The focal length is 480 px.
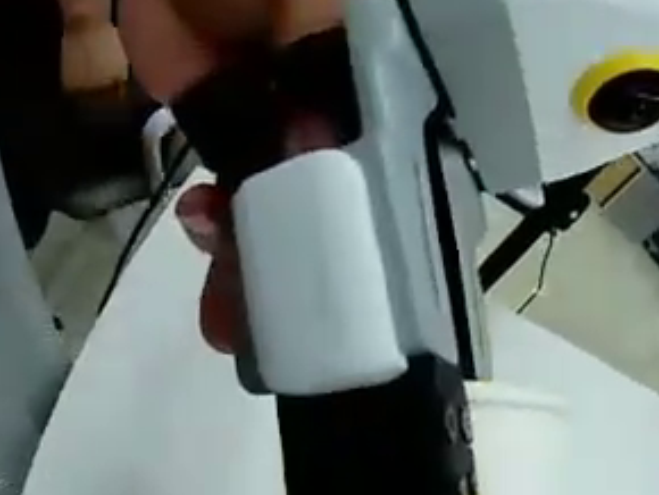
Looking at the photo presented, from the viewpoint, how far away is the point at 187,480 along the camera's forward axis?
0.864ft

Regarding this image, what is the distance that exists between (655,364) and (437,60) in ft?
10.527

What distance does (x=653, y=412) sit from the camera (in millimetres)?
605

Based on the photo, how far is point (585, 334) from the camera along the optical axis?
7.349ft

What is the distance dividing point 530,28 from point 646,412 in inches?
29.06

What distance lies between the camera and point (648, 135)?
0.101 metres

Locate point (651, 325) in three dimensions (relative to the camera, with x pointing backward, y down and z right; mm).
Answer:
(-2903, 484, 2339)

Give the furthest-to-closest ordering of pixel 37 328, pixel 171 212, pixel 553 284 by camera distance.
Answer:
pixel 553 284 → pixel 171 212 → pixel 37 328

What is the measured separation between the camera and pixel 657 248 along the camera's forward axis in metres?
4.235

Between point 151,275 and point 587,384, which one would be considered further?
point 587,384

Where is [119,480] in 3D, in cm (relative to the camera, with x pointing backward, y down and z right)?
(-24.4, 12.9, -13.3)

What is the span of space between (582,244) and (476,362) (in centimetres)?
361.5

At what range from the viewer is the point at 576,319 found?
7.578 feet

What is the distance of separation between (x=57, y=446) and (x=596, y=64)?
12.27 inches

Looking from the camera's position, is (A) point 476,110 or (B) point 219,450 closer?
(A) point 476,110

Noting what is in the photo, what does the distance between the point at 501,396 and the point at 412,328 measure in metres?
0.036

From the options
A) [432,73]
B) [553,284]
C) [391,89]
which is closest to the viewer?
[391,89]

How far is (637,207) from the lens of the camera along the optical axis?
397.7 centimetres

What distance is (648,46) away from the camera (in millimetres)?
79

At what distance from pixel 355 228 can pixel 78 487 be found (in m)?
0.264

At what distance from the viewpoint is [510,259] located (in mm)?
650

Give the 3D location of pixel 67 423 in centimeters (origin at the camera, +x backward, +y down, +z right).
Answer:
(-25.4, 9.7, -17.0)
